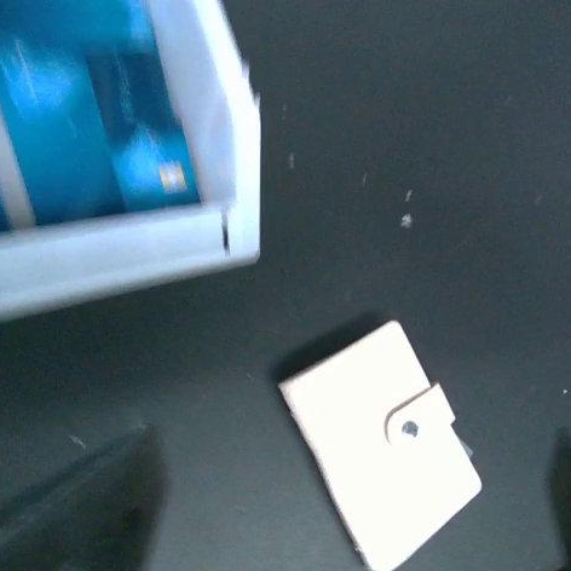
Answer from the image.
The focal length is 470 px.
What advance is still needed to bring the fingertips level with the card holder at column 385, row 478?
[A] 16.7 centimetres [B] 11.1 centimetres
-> [B] 11.1 centimetres
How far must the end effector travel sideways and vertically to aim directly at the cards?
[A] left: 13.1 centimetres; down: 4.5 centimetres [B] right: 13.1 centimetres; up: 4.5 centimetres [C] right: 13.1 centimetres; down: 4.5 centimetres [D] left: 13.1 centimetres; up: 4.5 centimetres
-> [D] left: 13.1 centimetres; up: 4.5 centimetres
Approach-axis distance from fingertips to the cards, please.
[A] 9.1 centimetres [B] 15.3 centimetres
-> [B] 15.3 centimetres
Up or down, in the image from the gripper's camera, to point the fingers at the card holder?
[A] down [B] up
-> [A] down
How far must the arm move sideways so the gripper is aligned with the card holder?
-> right: 1.4 centimetres
